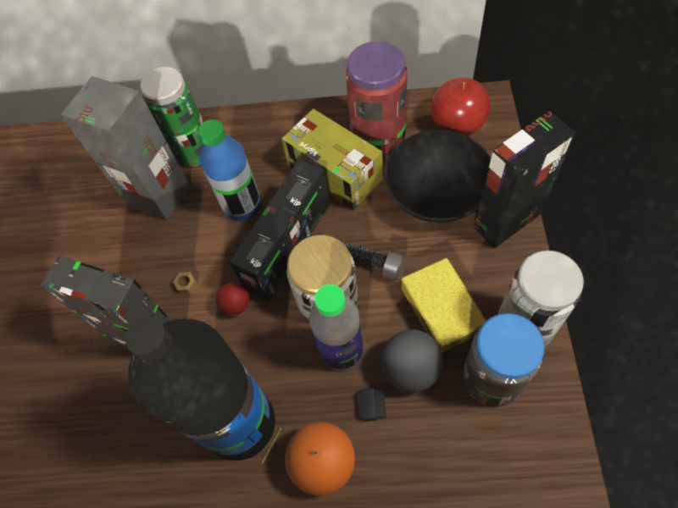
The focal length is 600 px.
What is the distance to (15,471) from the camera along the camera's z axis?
0.715 metres

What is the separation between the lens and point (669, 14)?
6.734 ft

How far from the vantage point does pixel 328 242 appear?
27.93 inches

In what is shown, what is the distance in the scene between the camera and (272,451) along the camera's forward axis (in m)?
0.702

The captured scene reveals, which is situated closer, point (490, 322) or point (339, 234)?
point (490, 322)

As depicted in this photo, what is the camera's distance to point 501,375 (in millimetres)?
601

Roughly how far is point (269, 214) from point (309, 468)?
307mm

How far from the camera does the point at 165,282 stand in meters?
0.817

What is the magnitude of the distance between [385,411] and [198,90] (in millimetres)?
851

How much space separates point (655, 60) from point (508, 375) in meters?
1.792

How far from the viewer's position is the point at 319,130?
2.725 feet

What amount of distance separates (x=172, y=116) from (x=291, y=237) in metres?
0.231

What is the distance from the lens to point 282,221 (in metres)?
0.745

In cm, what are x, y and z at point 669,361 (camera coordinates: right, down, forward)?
(83.7, 27.1, 151.1)

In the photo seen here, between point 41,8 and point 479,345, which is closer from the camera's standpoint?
point 479,345

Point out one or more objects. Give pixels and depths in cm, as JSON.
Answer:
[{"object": "bottle", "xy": [228, 172], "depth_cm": 75.0}, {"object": "box", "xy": [281, 230], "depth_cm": 73.9}, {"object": "plug", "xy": [371, 404], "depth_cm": 70.9}, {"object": "jar", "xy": [502, 359], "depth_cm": 60.0}]

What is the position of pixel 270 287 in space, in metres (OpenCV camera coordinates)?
(-0.088, 0.043, 0.775)

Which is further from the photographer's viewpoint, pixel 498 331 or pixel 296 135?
pixel 296 135
